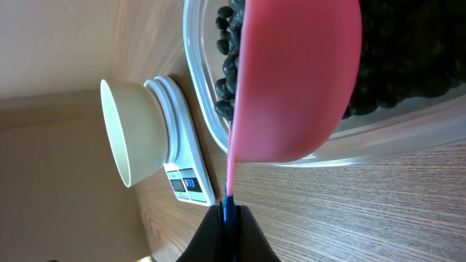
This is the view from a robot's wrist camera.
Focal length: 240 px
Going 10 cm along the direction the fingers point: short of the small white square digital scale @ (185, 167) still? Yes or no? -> yes
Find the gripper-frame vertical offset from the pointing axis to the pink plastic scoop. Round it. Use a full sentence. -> In end-effector coordinates, the vertical delta from the gripper's pointing axis to the pink plastic scoop is 7 cm up.
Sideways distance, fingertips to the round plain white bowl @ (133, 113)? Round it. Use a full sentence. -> The TCP must translate sideways to align with the round plain white bowl, by 13 cm to the left.
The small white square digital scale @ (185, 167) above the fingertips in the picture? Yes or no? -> Yes.
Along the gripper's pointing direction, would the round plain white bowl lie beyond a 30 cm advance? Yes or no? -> no
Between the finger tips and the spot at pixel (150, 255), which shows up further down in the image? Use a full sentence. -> The spot at pixel (150, 255) is further down in the image.
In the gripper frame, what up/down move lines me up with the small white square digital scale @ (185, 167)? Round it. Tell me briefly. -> Move 13 cm down.
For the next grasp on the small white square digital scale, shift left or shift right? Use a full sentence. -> To center on the small white square digital scale, the arm must translate left.
